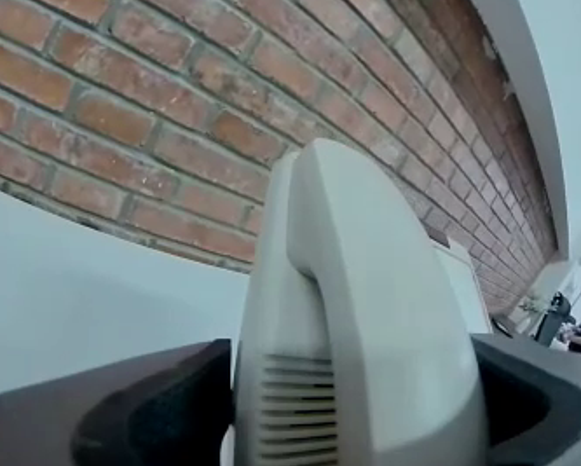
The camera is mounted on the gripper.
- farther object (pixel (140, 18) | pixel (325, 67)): pixel (325, 67)
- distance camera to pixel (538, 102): 43cm
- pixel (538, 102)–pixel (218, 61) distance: 73cm
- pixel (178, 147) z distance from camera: 37cm
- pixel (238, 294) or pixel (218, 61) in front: pixel (218, 61)
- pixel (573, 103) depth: 42cm
